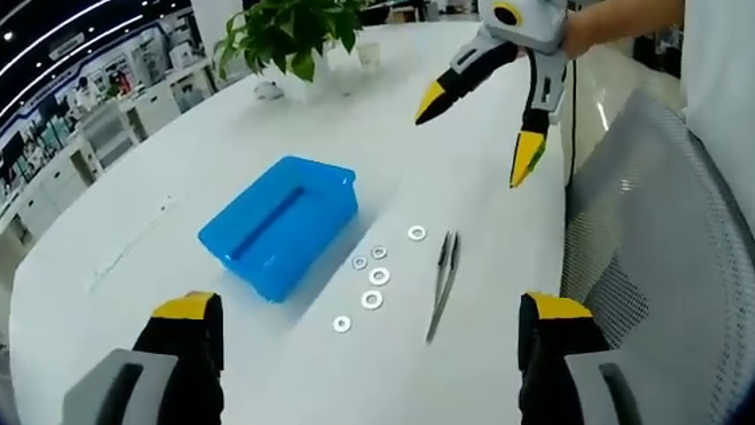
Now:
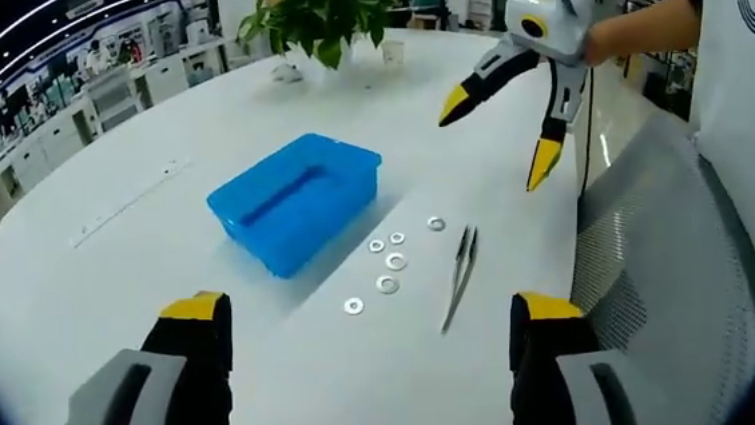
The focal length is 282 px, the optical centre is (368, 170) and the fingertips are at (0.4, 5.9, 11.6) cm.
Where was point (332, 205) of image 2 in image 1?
[314, 225]
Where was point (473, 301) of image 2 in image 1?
[459, 309]
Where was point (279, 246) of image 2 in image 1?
[270, 272]
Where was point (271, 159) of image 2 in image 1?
[255, 187]
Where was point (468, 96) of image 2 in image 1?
[444, 92]
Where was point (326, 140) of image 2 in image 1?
[303, 162]
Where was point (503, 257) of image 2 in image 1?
[489, 259]
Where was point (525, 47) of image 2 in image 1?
[502, 39]
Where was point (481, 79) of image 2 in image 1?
[458, 74]
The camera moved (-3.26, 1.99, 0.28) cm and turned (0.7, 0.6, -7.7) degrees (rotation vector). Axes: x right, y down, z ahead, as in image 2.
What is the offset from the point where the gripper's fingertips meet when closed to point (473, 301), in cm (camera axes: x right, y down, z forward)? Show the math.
Match in image 1: (459, 309)
Lens distortion: too large to triangulate
Depth: about 21.4 cm
Right of the camera: about 9.1 cm
Down from the camera: about 11.4 cm
Offset = (right, down, depth) - fingertips = (9.1, 11.4, 21.4) - (0.4, 5.9, 11.6) = (8.7, 5.5, 9.8) cm
Between the fingers? no
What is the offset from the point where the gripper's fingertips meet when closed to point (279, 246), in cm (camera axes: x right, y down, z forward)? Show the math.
Match in image 1: (270, 272)
Lens distortion: too large to triangulate
Depth: about 22.0 cm
Right of the camera: about -7.4 cm
Down from the camera: about 6.3 cm
Offset = (right, down, depth) - fingertips = (-7.4, 6.3, 22.0) - (0.4, 5.9, 11.6) = (-7.8, 0.4, 10.4) cm
Between the fingers? no
